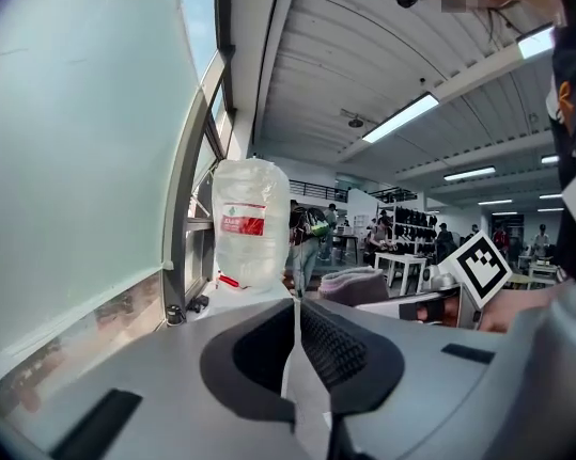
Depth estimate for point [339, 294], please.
17 cm
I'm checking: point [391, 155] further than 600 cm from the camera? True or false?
false
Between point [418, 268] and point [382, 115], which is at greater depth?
point [418, 268]
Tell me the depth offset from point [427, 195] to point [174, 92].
-325 cm
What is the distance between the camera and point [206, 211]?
169 cm
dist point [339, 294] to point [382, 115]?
268 cm
